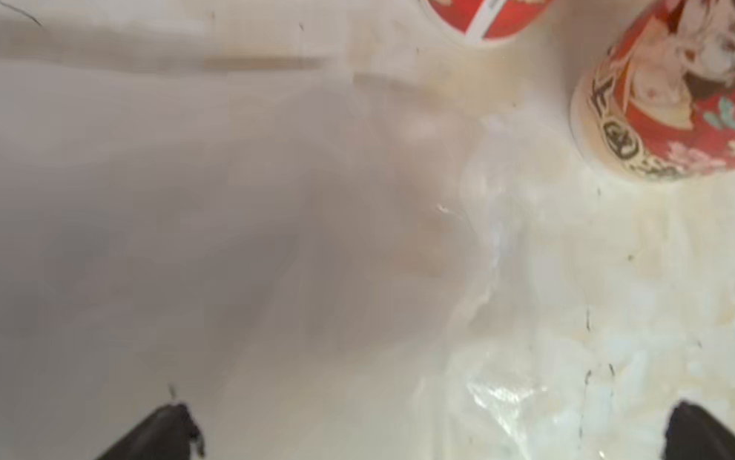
Please determine how far apart the point at (308, 214) and the point at (14, 317) are.
(1) 10.5 centimeters
(2) 3.1 centimeters
(3) 5.7 centimeters
1
What's the depth to the point at (114, 240)?
(1) 109.8 centimeters
(2) 20.0 centimeters
(3) 62.3 centimeters
(4) 35.3 centimeters
2
Can you estimate how far the point at (114, 240) is from the point at (716, 227)?
(1) 25.4 centimeters
(2) 143.6 centimeters
(3) 80.6 centimeters
(4) 45.3 centimeters
1
